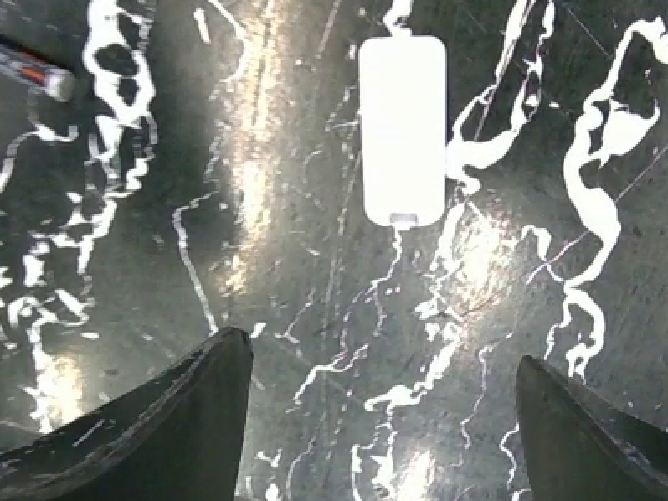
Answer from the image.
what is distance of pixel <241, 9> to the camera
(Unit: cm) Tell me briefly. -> Along the camera's viewing axis, pixel <241, 9> is 22.2 cm out.
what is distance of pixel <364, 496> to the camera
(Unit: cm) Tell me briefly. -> Along the camera's viewing axis, pixel <364, 496> is 28.5 cm out.
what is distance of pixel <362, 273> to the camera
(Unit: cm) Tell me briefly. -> Along the camera's viewing axis, pixel <362, 273> is 24.5 cm out.
